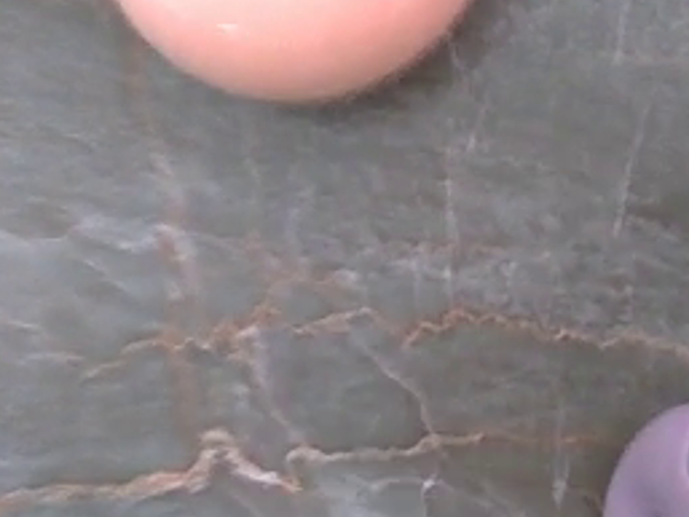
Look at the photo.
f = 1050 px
For the spot at column 12, row 234 and the spot at column 288, row 25, whose distance to the camera is larger?
=> the spot at column 12, row 234
How far back from the lens is the spot at column 534, row 448?
=> 12.7 cm
For this image, determine the depth of the spot at column 207, row 204.
=> 14.0 cm
From this vantage point, how far off is the spot at column 223, row 296?
=> 13.9 cm
How far is the spot at column 462, row 170 from me, looking through this camera?
=> 13.0 cm
Guess how far the spot at column 304, row 188 is from the lens.
=> 13.6 cm
How far from the spot at column 304, row 188 is the spot at column 462, row 170?
=> 2.1 cm
